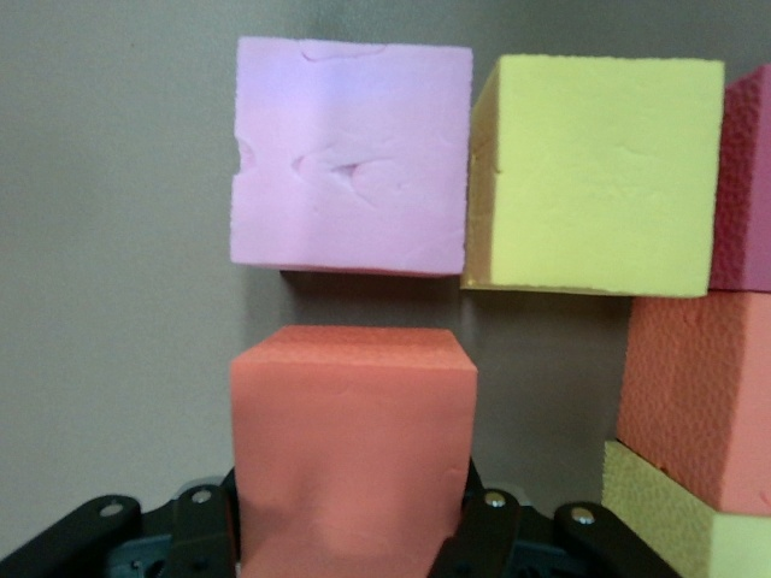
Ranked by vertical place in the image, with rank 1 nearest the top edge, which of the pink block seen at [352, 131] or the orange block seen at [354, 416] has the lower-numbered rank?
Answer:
the pink block
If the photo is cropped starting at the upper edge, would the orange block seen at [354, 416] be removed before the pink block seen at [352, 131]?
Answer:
no
